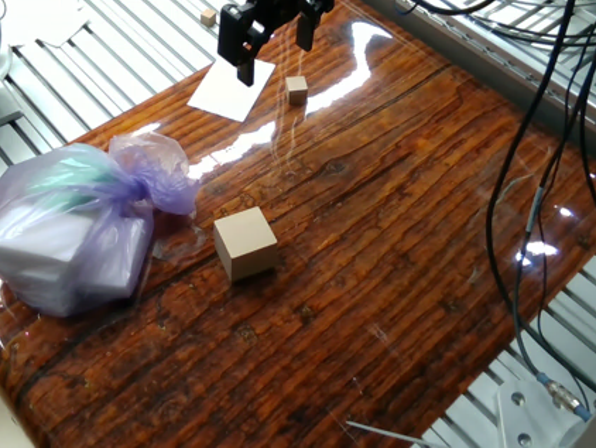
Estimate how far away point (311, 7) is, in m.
0.69
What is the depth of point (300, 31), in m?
0.75
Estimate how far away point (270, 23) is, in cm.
66.2
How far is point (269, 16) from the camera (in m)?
0.66
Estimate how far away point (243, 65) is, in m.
0.69
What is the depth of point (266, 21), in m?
0.67
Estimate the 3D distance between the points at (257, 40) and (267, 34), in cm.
1.2
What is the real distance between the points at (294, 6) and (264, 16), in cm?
4.2
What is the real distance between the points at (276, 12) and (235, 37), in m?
0.05
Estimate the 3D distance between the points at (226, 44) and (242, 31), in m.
0.03
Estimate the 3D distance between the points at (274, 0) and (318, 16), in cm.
8.3
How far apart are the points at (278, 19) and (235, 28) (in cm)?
5.2
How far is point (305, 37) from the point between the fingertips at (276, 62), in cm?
4.6
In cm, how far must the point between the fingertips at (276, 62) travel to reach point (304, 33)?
4.7
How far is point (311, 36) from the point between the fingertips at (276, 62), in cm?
5.0
